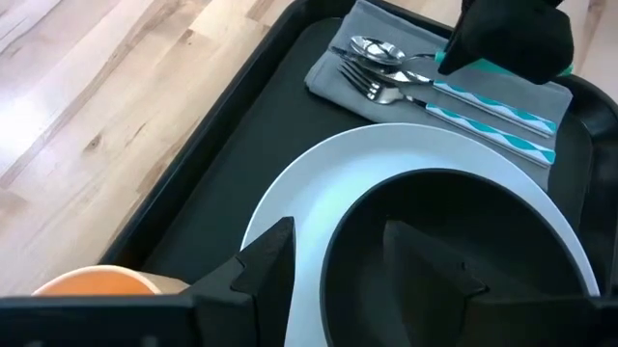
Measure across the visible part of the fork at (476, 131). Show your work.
True span ≈ 22.6 cm
Edge pixels: (340, 72), (551, 164)
Apparent span = √((551 - 340)² + (164 - 72)²) = 230 px
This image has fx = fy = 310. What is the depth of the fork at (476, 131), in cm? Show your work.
Distance = focal length × true span / apparent span = 310 × 22.6 / 230 = 30.5 cm
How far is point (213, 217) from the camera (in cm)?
27.7
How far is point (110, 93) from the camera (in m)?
0.322
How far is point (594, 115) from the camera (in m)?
0.322
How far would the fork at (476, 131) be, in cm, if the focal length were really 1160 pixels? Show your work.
Distance = focal length × true span / apparent span = 1160 × 22.6 / 230 = 114.0 cm
